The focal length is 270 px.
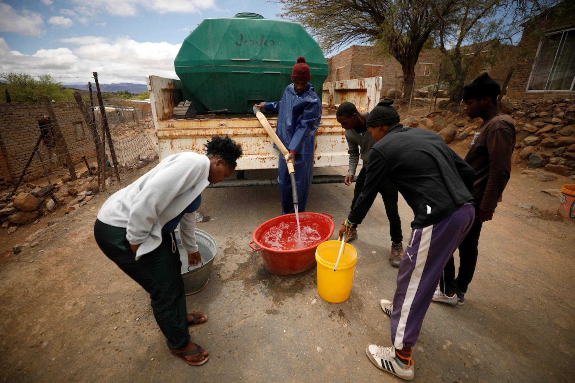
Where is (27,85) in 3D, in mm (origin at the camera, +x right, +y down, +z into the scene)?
(-14511, -5913, 14836)

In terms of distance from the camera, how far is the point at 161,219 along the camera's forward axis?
1361mm

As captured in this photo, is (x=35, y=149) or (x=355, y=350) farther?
(x=35, y=149)

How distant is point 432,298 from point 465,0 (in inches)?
398

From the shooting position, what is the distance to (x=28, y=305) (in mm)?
2090

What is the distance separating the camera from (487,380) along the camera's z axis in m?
1.58

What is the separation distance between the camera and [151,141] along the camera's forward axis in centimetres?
916

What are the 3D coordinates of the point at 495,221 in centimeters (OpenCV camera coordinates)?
(273, 39, 348)

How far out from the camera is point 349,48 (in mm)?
14195

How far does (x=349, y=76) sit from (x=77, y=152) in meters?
13.2

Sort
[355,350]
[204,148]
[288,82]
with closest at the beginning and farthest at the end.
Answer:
[355,350]
[204,148]
[288,82]

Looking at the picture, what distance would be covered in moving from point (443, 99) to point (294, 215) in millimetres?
9655

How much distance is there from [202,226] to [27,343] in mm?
1798

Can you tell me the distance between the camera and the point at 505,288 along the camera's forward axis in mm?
2303

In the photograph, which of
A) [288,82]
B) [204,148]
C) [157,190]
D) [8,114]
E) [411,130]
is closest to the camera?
[157,190]

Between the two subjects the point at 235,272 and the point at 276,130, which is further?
the point at 276,130

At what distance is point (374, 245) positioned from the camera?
2922 millimetres

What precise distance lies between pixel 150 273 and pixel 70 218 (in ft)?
9.88

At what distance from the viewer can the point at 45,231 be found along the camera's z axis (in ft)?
10.8

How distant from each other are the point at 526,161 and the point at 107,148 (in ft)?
39.5

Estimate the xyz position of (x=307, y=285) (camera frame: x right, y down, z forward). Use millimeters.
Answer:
(179, 824, 2318)

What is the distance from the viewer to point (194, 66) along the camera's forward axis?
3.46 m

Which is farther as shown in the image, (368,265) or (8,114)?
(8,114)
